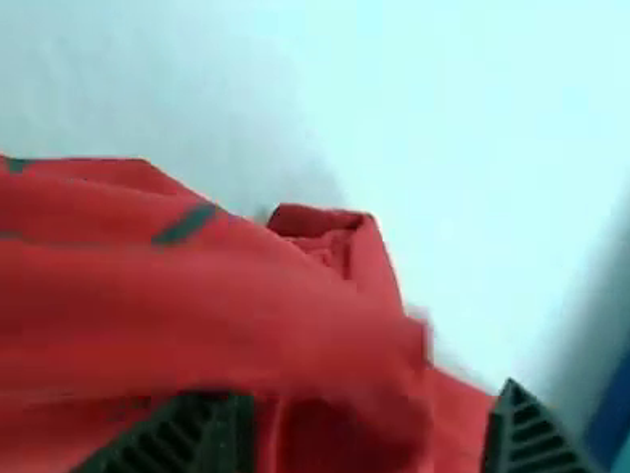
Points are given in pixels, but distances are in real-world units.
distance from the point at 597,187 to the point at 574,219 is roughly 1 cm
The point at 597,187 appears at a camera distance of 21 cm.
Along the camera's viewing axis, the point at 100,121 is 19 cm out.
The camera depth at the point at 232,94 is 19 cm.
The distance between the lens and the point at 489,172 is 20 cm.
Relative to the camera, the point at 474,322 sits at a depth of 20 cm.
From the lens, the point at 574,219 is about 21 cm away.
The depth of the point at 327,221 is 19 cm.
